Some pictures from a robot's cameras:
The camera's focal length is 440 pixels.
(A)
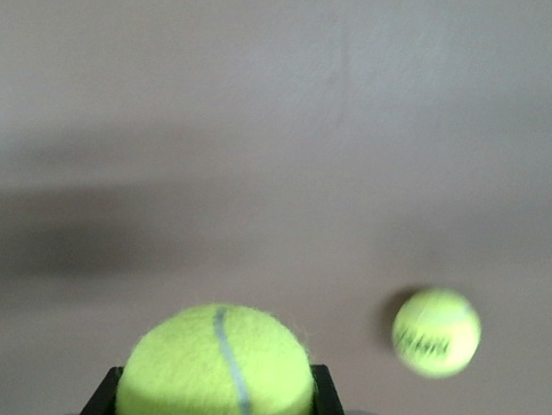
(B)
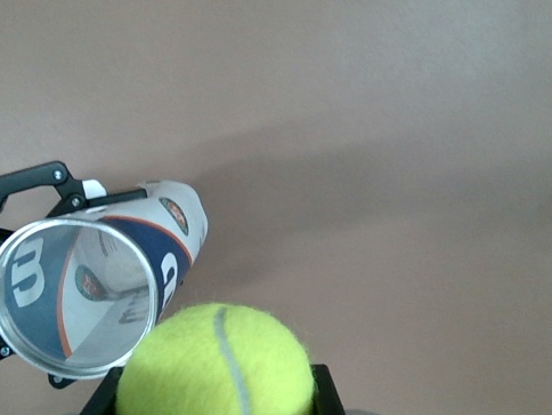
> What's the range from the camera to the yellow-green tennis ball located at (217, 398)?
11.9 cm
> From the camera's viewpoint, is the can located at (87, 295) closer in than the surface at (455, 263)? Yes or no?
yes
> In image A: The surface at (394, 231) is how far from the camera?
39.9 cm
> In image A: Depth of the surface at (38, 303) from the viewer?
37.1 cm
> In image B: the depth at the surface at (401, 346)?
48.1 cm
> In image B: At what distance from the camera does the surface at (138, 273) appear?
29.0 cm
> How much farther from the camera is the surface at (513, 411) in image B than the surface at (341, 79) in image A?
13.5 cm
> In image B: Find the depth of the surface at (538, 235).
45.6 cm
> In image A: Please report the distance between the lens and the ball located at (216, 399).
11.7 cm
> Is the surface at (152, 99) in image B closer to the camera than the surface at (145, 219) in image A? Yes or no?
no
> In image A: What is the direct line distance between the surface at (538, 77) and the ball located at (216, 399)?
38.9 cm
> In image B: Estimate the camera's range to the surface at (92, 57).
42.2 cm
